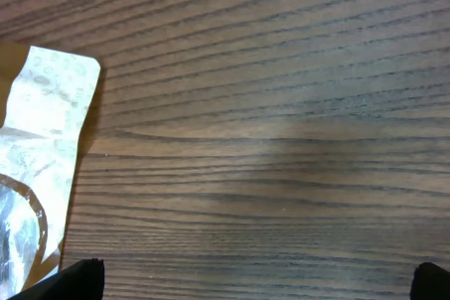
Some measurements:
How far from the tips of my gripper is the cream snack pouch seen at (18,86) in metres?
0.171

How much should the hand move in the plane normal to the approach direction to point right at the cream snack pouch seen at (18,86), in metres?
left 0.133; up 0.035

